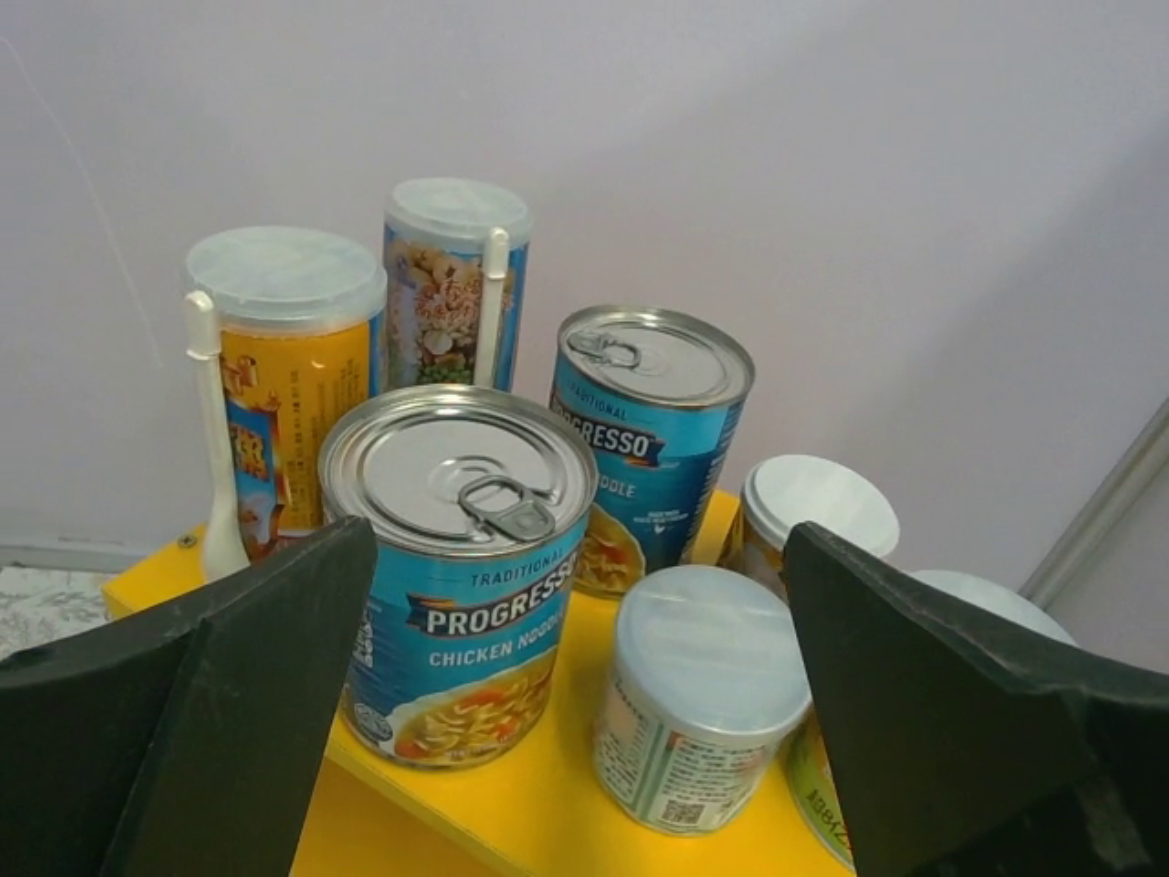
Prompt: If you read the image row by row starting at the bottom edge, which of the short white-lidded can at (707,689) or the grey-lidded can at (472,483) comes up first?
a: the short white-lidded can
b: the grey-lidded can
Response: a

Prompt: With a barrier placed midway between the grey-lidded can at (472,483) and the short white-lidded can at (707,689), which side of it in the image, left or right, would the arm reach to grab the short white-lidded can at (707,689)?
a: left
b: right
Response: b

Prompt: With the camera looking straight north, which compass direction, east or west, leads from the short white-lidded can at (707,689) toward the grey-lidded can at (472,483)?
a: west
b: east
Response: a

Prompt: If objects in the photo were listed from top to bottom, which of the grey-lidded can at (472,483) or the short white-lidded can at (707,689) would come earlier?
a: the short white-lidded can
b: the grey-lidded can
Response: b

